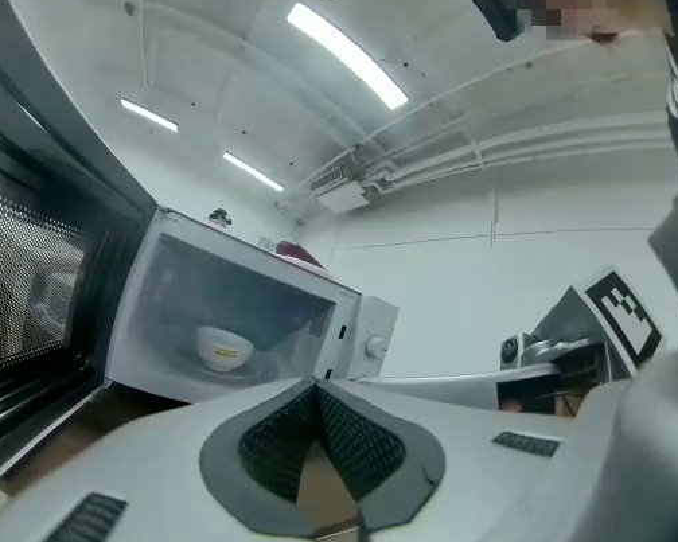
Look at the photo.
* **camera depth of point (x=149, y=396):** 0.6 ft
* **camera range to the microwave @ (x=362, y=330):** 1.1 ft
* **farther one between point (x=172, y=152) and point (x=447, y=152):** point (x=172, y=152)
